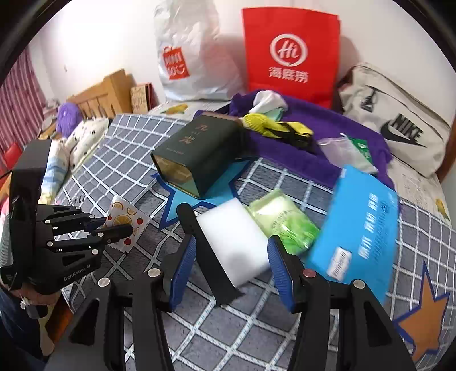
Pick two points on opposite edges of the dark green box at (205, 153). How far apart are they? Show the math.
Actual size: about 8.9 cm
Edges: (179, 130), (225, 170)
Size in pixels = sqrt((225 - 179)^2 + (170 - 130)^2) = 61 px
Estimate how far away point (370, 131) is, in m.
0.277
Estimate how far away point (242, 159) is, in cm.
27.5
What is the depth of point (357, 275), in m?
0.102
